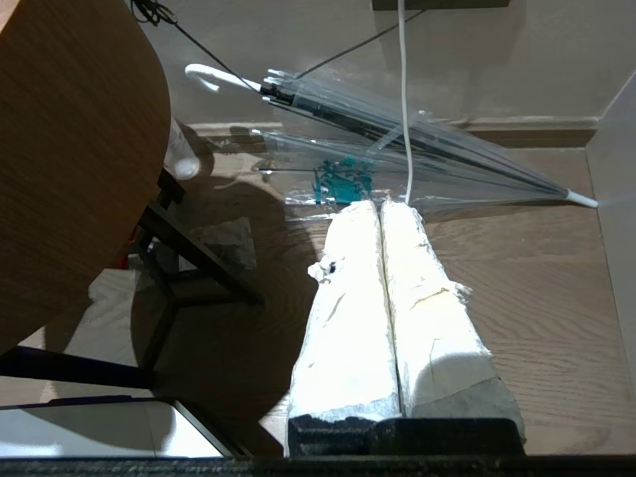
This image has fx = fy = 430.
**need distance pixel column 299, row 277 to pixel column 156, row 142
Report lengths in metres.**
I'd say 0.451 m.

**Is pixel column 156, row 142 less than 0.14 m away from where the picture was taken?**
nope

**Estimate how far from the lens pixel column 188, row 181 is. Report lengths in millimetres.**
Somewhere near 831 mm.

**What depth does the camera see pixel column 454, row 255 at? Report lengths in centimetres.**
Pixel column 454, row 255 sits about 73.5 cm away.

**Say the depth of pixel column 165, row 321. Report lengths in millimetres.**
Roughly 724 mm.

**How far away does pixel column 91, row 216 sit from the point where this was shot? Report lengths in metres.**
Depth: 0.295 m.

